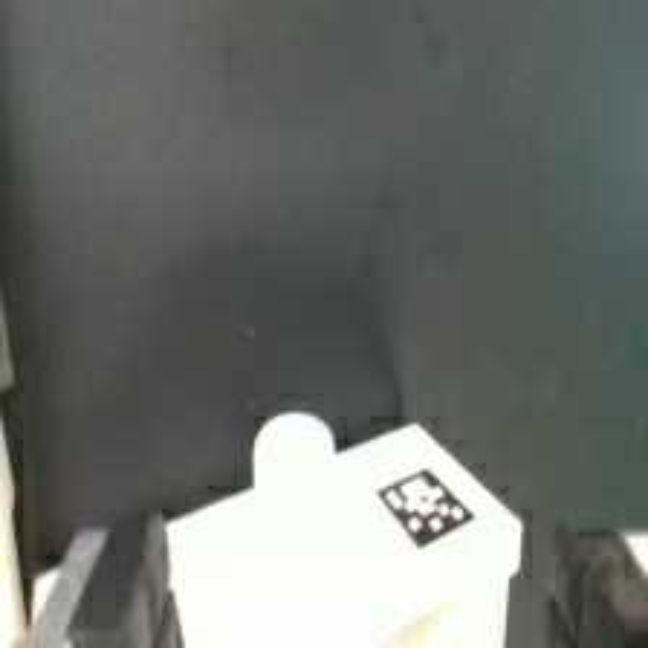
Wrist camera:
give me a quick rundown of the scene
A white, angular object with a rounded knob-like part and a black and white square marker sits at the bottom of the view, between what look like the gripper's fingers. Behind it is a mostly empty dark grey surface with a soft shadow. A few pale things are cut off at the left and right edges.
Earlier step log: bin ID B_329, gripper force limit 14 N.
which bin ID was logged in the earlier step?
B_329
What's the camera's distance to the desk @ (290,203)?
12.9 cm
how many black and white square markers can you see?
There is one black and white square marker.
